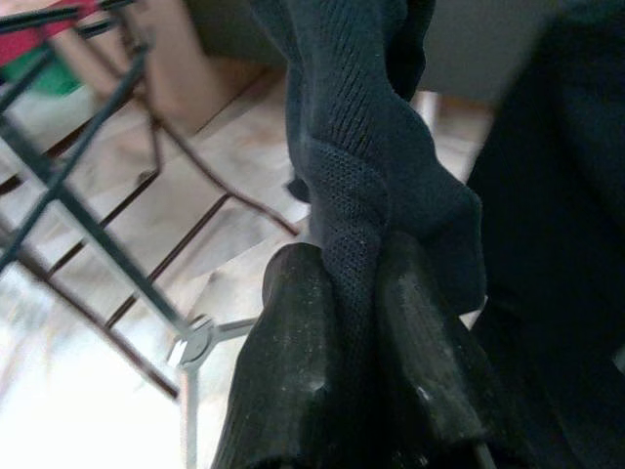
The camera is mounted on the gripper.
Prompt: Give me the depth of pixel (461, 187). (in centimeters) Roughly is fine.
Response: Roughly 11 centimeters.

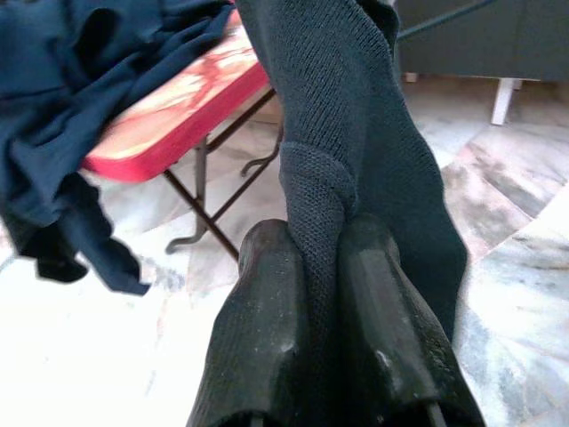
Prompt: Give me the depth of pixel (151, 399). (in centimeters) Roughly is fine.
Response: Roughly 79 centimeters.

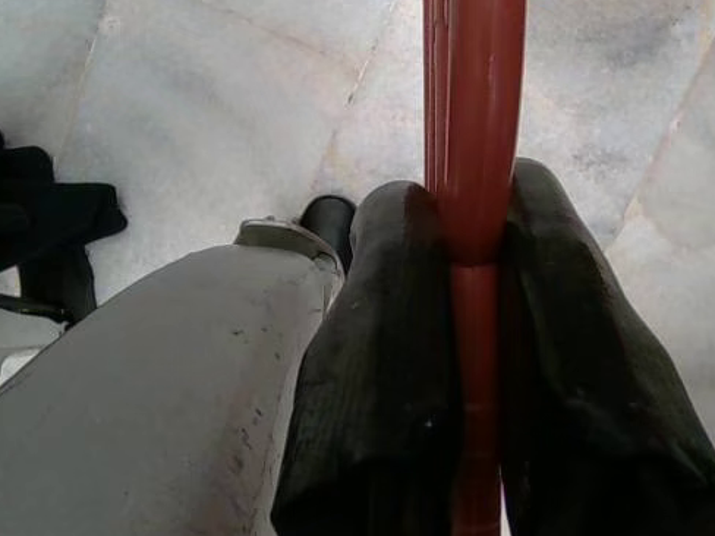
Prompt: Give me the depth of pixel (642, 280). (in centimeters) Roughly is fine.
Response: Roughly 63 centimeters.

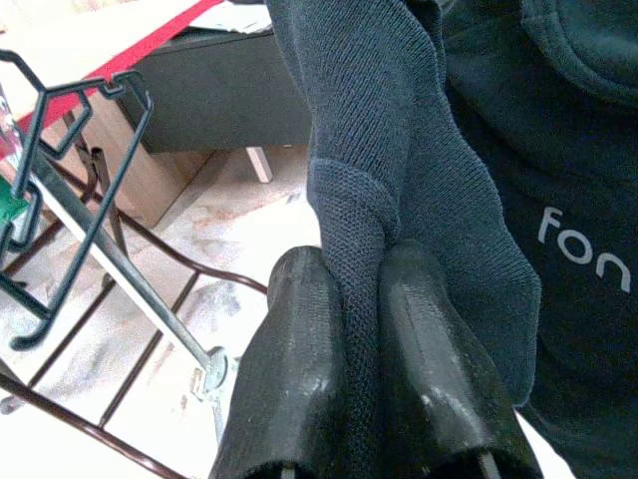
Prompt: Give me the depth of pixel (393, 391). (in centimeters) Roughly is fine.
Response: Roughly 6 centimeters.

